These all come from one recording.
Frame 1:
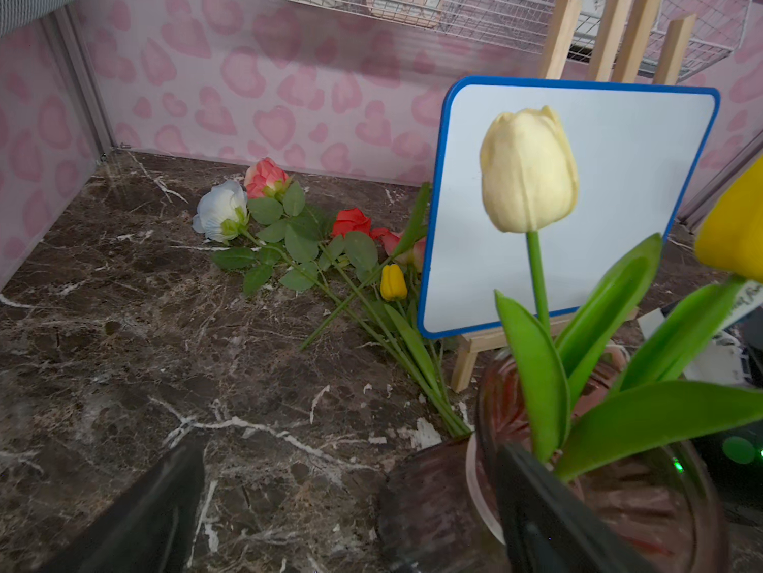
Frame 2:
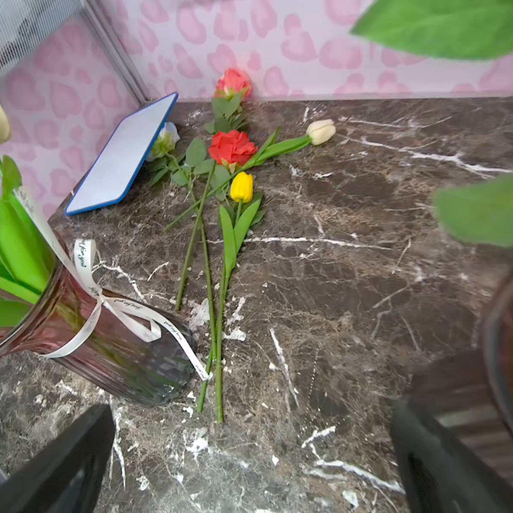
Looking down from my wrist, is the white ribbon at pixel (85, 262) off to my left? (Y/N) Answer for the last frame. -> Y
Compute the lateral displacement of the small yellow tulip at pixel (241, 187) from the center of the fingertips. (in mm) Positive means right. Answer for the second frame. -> -12
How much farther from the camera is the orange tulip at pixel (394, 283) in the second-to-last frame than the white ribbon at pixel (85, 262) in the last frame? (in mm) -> 235
